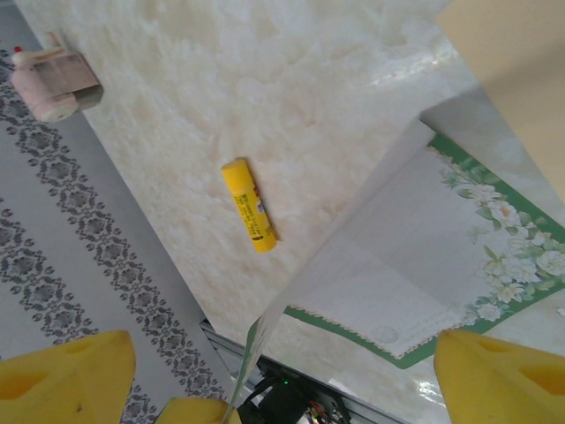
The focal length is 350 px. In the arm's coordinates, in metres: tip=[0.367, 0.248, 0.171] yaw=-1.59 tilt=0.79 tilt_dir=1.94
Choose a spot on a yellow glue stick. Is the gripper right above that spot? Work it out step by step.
Yellow glue stick: at (248, 205)
Where the gripper would land: (489, 136)
Gap right in the picture: about -0.172 m
Gap up in the picture: about -0.130 m
Picture right, in the arm's axes = (cos(yaw), sin(yaw)) = (cos(-1.59), sin(-1.59)) = (-0.019, -1.000)
Picture up, in the arm's axes = (-sin(yaw), cos(yaw)) = (1.000, -0.019)
Move = gap right * picture right + gap up * picture up = -0.172 * (-0.019, -1.000) + (-0.130) * (1.000, -0.019) = (-0.127, 0.174) m
Goal = tip + move = (0.367, 0.248) + (-0.127, 0.174) = (0.240, 0.422) m
Distance to move = sqrt((-0.127)^2 + 0.174^2) = 0.215 m
Lined up (within 0.02 m)? 0.215 >= 0.02, so no
